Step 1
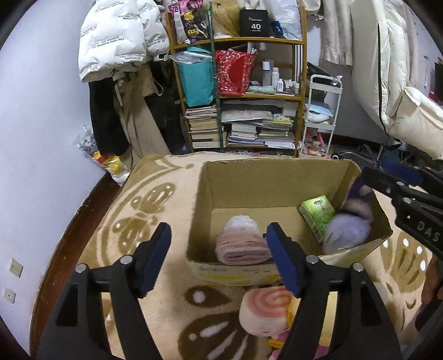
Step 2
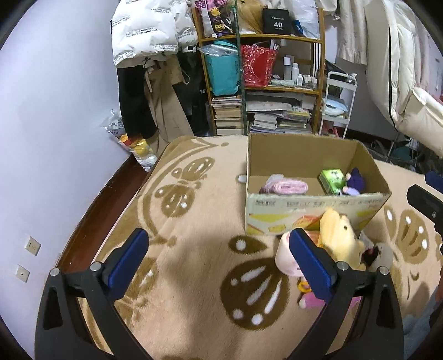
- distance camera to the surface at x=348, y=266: 59 mm.
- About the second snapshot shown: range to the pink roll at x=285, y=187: 187 mm.
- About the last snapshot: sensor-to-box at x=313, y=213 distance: 212 mm.
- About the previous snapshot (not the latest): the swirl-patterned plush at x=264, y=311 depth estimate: 140 mm.
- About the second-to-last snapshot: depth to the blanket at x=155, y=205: 346 mm.
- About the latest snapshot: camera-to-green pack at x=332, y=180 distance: 293 mm.
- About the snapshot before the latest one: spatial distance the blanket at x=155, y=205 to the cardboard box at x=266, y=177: 234 mm.
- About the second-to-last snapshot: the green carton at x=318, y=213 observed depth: 240 mm.
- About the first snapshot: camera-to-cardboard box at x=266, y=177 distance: 252 mm.
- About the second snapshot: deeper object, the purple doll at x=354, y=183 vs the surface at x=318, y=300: The purple doll at x=354, y=183.
